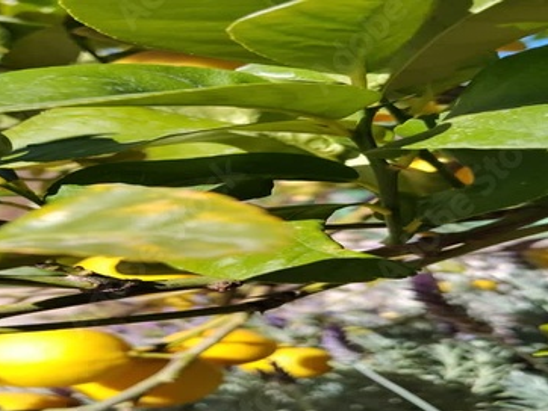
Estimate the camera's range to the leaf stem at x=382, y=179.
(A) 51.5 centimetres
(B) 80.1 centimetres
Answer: A
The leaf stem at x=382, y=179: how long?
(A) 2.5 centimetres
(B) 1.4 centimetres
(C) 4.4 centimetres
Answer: C
